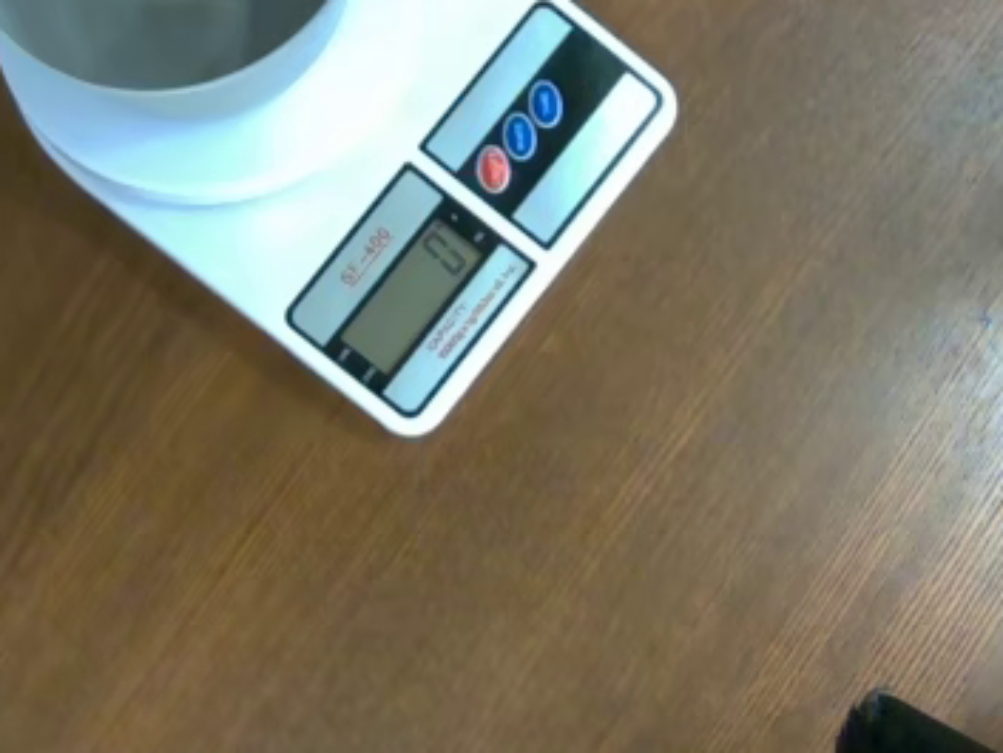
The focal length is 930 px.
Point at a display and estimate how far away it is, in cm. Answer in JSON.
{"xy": [438, 262], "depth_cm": 31.0}
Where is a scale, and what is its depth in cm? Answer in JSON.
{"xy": [382, 206], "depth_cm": 30.9}
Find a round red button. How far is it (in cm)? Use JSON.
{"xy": [490, 166], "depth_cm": 31.2}
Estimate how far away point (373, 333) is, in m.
0.308
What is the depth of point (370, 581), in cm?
31.8
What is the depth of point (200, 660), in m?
0.318
